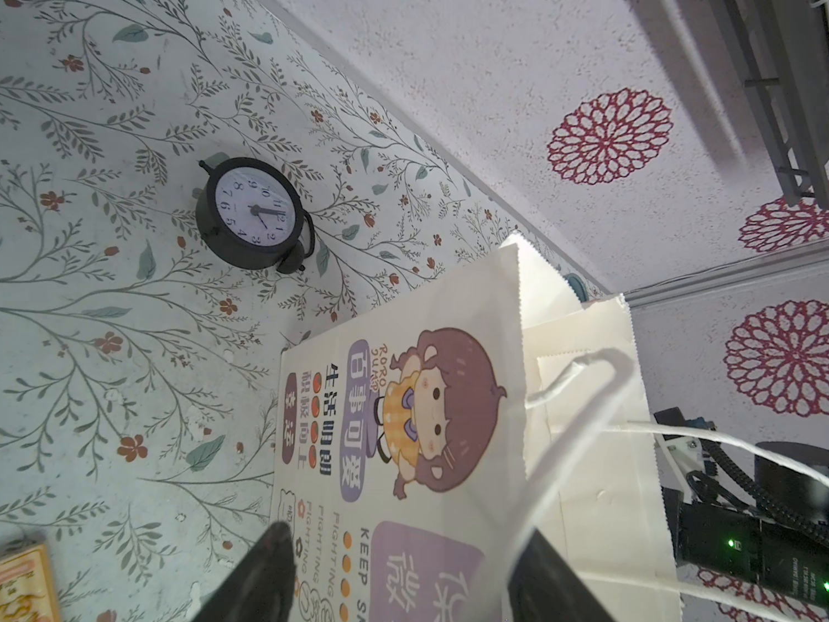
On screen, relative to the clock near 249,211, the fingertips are lower.
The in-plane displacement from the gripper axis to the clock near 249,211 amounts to 13.6 cm to the left and 2.6 cm up.
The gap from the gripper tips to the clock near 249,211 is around 31.7 cm.
